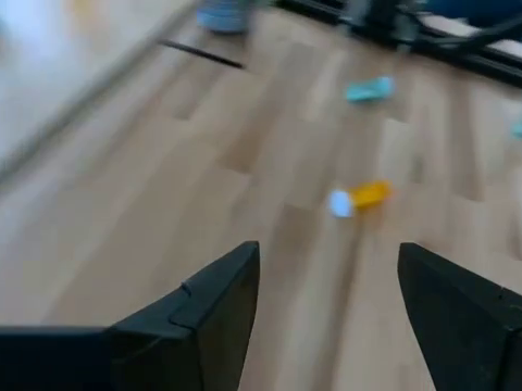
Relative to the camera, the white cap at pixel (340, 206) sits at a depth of 35.7 cm.
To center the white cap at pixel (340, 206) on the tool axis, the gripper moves 2.7 cm right and 7.5 cm down.
